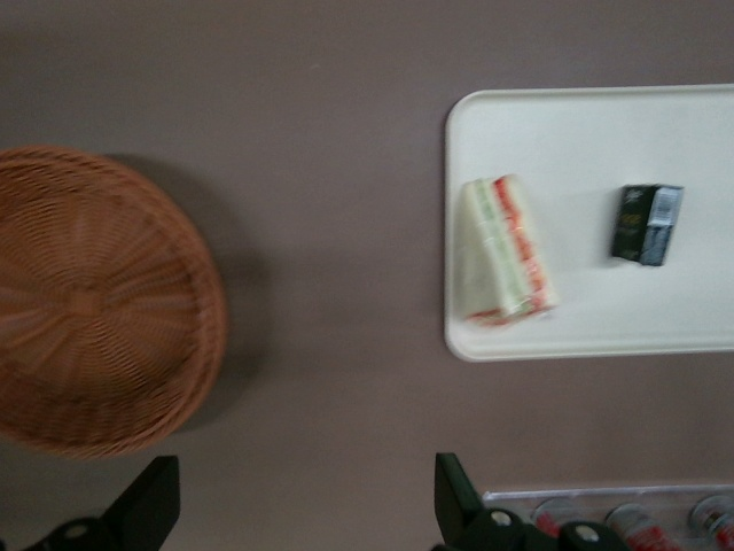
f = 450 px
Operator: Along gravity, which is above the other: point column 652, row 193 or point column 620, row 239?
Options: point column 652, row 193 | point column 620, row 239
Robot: point column 652, row 193
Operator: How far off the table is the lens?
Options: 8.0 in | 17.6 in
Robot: 17.6 in
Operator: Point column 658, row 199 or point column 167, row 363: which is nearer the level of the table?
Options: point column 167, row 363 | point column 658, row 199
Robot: point column 167, row 363
